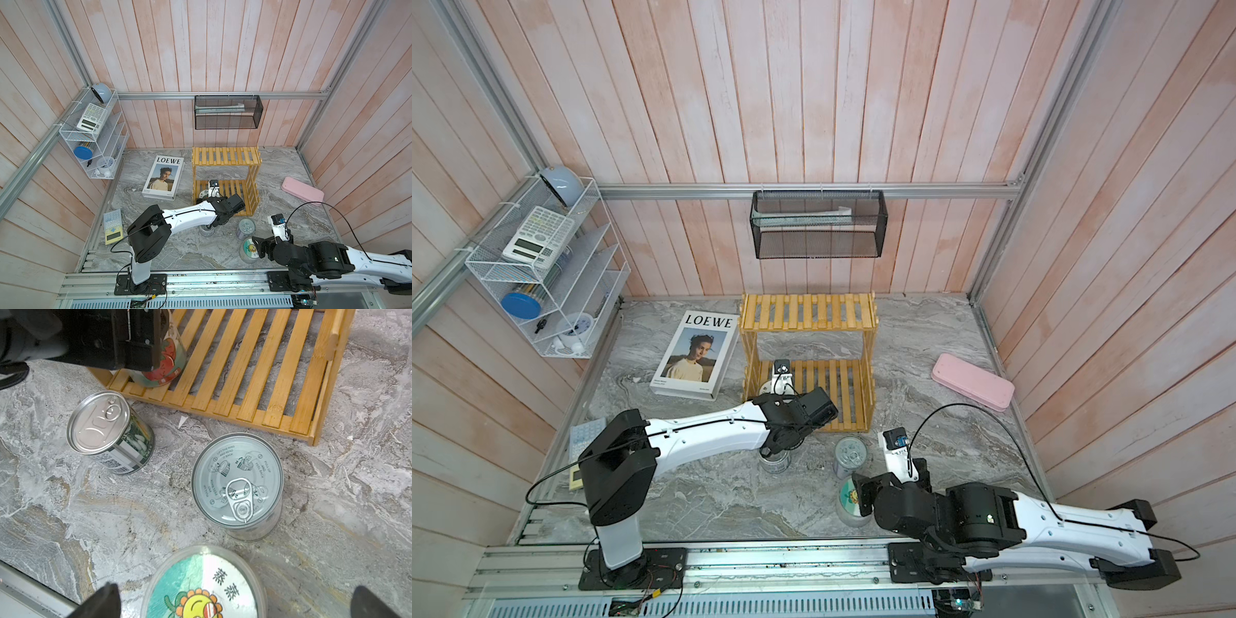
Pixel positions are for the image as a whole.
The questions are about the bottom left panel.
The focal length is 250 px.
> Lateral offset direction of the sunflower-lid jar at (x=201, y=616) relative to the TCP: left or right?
Left.
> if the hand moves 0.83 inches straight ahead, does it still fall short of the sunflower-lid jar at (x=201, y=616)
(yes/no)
Yes.
